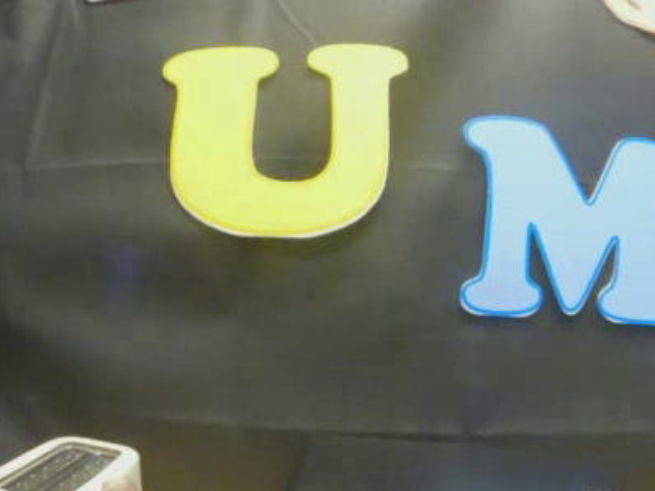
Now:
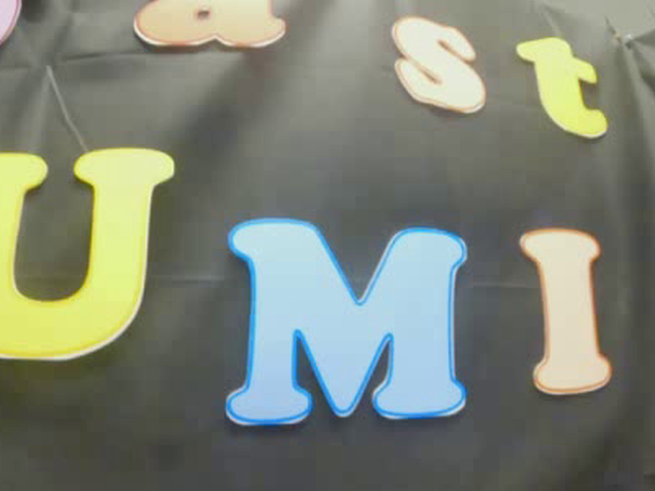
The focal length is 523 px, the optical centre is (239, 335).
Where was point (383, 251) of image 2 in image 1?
[608, 156]
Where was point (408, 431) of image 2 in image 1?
[628, 337]
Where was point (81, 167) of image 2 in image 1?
[314, 59]
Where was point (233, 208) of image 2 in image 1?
[462, 106]
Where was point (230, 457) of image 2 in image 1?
[460, 348]
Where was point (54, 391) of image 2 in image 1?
[289, 275]
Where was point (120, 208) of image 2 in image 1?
[358, 97]
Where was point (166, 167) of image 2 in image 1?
[400, 62]
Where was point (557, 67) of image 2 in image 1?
out of view
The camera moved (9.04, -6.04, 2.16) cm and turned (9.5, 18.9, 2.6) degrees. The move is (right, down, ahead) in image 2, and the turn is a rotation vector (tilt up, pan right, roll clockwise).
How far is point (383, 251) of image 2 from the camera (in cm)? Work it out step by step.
In image 1: (608, 156)
Lens distortion: too large to triangulate
Depth ≈ 77.4 cm
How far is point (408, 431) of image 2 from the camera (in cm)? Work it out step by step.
In image 1: (628, 337)
Lens distortion: too large to triangulate
Depth ≈ 73.3 cm
